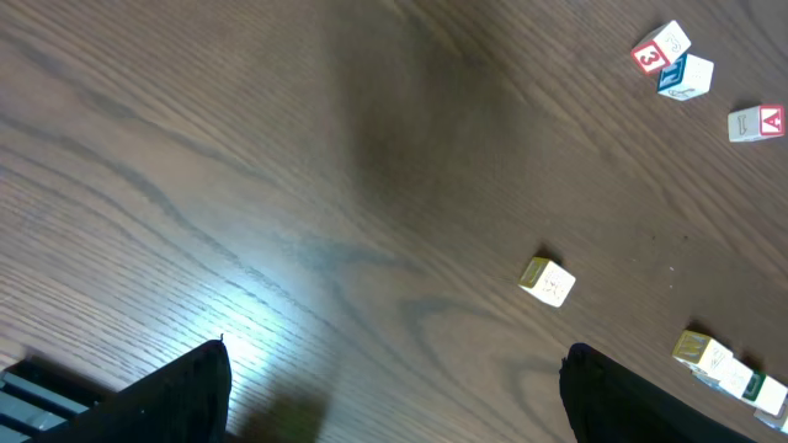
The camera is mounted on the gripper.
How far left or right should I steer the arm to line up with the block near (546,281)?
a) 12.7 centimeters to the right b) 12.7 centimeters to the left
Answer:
a
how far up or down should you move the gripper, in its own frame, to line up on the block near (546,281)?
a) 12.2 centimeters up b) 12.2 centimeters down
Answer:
b
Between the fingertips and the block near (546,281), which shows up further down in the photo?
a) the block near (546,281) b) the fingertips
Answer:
b
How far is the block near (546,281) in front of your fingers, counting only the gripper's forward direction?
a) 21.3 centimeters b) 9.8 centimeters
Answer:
a
